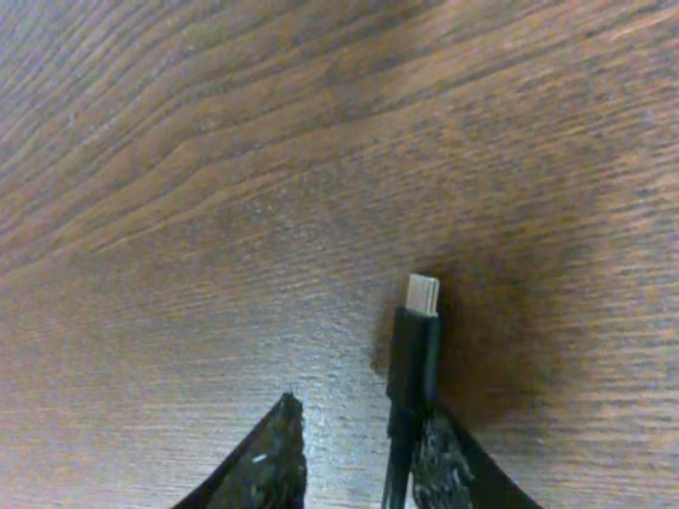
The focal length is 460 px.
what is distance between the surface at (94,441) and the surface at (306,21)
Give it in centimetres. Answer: 17.8 centimetres
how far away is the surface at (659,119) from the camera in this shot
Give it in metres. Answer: 0.065 metres
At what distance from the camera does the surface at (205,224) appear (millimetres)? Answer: 124 millimetres
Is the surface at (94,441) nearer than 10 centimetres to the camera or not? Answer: Nope
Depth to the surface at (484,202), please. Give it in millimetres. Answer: 82 millimetres
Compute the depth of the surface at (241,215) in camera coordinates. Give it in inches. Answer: 4.6 inches
